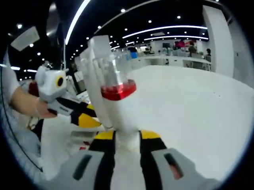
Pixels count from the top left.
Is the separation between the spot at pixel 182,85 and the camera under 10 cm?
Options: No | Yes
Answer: No
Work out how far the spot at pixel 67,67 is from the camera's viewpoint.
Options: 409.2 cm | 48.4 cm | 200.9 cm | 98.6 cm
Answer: 48.4 cm
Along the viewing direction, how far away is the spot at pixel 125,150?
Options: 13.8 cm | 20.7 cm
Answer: 13.8 cm
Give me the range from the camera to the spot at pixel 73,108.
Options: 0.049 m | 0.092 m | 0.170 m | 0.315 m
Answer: 0.170 m
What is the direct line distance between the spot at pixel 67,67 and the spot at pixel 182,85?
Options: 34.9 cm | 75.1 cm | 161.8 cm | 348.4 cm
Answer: 75.1 cm
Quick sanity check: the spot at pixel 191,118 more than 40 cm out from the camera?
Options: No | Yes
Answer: No
